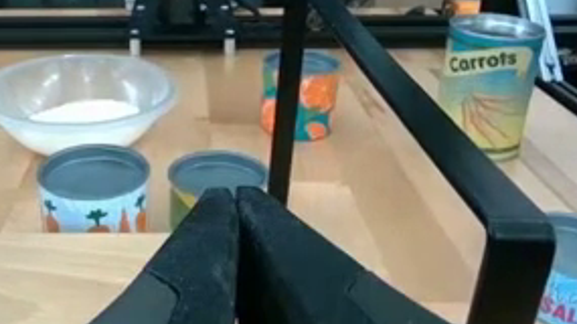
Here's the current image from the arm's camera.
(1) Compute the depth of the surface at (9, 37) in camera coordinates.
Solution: About 71.1 cm
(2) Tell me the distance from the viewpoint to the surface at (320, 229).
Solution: About 42.9 cm
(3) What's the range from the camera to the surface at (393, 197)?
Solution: About 47.4 cm
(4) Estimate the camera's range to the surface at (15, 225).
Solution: About 40.3 cm
